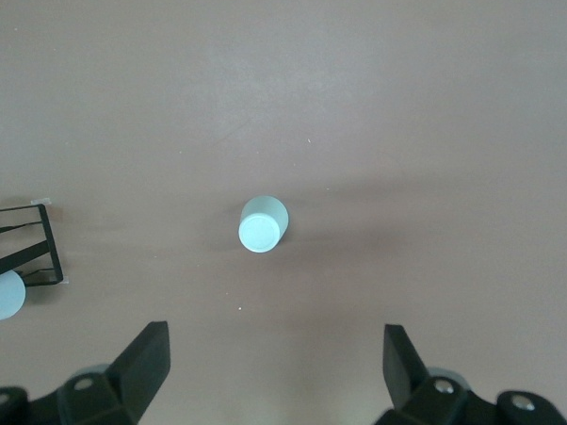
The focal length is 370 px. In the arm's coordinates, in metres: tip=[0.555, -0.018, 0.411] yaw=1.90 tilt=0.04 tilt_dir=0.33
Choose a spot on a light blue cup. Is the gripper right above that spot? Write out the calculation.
Light blue cup: at (265, 217)
Spot straight below the gripper: (294, 196)
Offset right in the picture ~ -0.039 m
Offset up in the picture ~ -0.015 m
Picture right, in the arm's axes = (cos(yaw), sin(yaw)) = (cos(1.90), sin(1.90)) = (-0.323, 0.946)
Picture up, in the arm's axes = (-sin(yaw), cos(yaw)) = (-0.946, -0.323)
Move = offset right * picture right + offset up * picture up = -0.039 * (-0.323, 0.946) + (-0.015) * (-0.946, -0.323) = (0.027, -0.032) m
Target = tip + move = (0.555, -0.018) + (0.027, -0.032) = (0.582, -0.050) m
Distance to move = sqrt(0.027**2 + (-0.032)**2) = 0.042 m
Lined up (within 0.02 m)? 0.042 >= 0.02, so no
